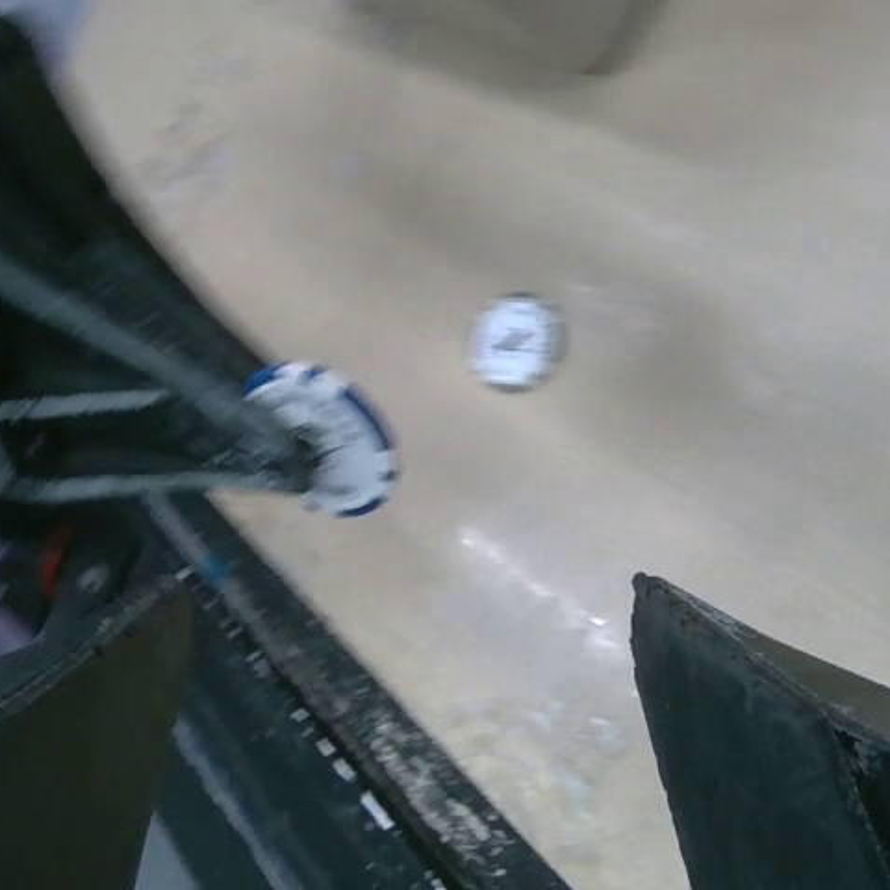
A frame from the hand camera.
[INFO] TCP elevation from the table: 148 mm
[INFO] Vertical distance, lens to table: 265 mm
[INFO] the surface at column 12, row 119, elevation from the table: 192 mm
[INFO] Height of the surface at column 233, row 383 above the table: 157 mm
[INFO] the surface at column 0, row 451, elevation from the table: 180 mm
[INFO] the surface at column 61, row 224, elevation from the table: 182 mm
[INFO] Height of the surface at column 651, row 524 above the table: 0 mm
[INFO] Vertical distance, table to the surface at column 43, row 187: 186 mm
